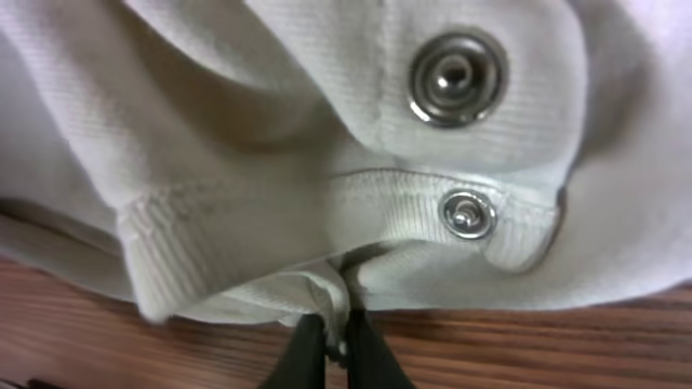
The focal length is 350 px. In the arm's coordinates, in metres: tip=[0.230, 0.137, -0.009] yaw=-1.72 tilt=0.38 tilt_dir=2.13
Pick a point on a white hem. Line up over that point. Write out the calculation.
White hem: at (324, 292)
Where the gripper would land: (349, 301)
Error right in the image ≈ -0.006 m
Error up in the image ≈ 0.007 m
Image right, in the arm's axes = (cos(yaw), sin(yaw)) = (cos(-1.72), sin(-1.72)) = (-0.149, -0.989)
Image up, in the arm's axes = (-sin(yaw), cos(yaw)) = (0.989, -0.149)
Move = error right · image right + error up · image up = -0.006 · (-0.149, -0.989) + 0.007 · (0.989, -0.149) = (0.008, 0.005) m
New position = tip + move = (0.230, 0.137) + (0.008, 0.005) = (0.238, 0.142) m
Length of the move = √(0.008² + 0.005²) = 0.009 m
Lined up before the move (within 0.02 m)? 0.009 < 0.02, so yes
